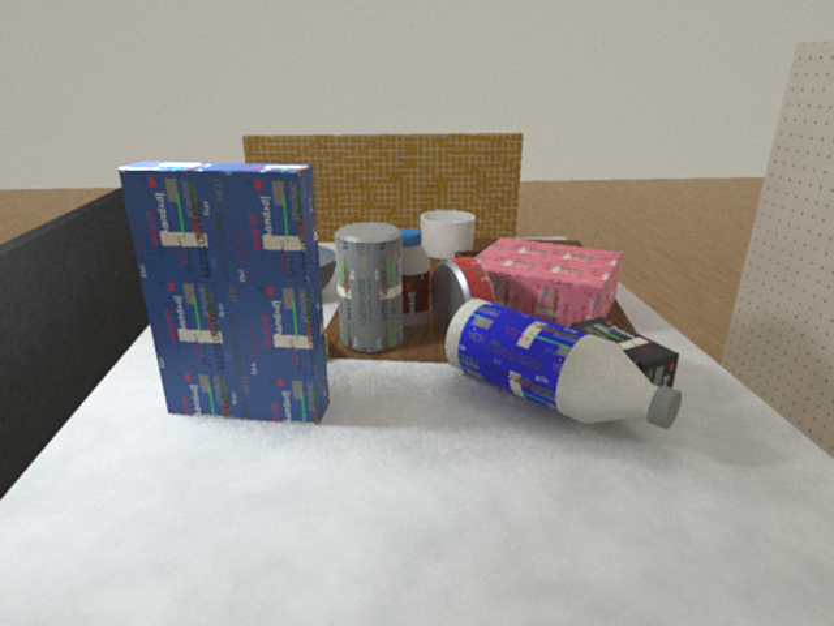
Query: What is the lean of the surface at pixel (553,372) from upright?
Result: 22°
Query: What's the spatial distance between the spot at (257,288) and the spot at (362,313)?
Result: 15 centimeters
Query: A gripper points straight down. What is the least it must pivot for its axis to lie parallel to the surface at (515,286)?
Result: 0°
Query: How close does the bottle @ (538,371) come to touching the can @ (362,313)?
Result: 8 centimeters
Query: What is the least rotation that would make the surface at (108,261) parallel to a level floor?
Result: 90°
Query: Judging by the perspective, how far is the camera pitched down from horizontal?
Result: 23°
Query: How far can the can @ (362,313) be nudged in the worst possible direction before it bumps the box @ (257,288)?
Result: 9 centimeters
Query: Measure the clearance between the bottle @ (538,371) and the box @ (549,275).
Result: 8 centimeters
